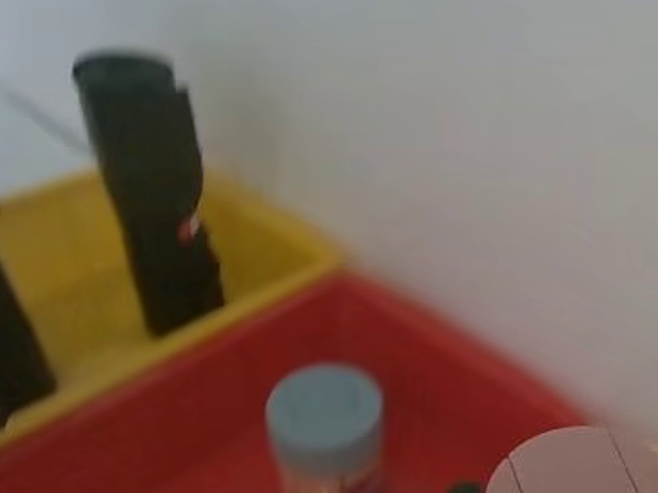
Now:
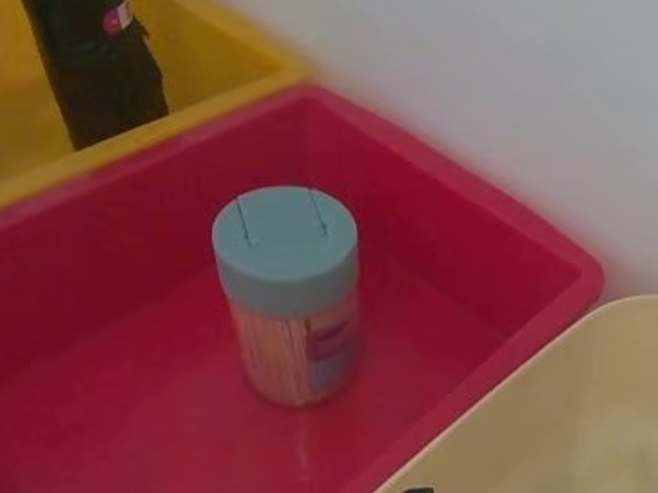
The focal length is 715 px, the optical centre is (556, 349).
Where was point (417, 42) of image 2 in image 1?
[432, 240]
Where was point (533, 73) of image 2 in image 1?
[526, 266]
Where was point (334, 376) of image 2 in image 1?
out of view
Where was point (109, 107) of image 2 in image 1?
[178, 296]
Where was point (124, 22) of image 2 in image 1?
[194, 229]
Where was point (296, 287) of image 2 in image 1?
[334, 452]
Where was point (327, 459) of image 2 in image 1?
out of view
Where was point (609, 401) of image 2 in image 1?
out of view
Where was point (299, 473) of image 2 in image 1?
out of view
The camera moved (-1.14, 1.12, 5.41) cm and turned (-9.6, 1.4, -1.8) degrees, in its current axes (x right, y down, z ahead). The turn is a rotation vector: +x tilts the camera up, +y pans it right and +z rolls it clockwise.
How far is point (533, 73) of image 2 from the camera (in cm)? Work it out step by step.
In image 1: (526, 266)
Lens distortion: small
Corrected for the turn = (526, 266) rotated by (9.6, -1.4, 1.8) degrees = (512, 140)
Disparity in y = 140 - 73 = 67 px
Pixels from centre = 140 - 349 = -209 px
Depth = (focal length * move down - pixels from centre * move ahead) / disparity = (715 * 1.12 - (-209) * 5.41) / 67 = (800.8 - (-1130.69)) / 67 = 1931.49 / 67 = 28.8 cm
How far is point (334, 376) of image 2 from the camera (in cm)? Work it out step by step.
In image 1: out of view, so can't triangulate
Depth: about 28.7 cm
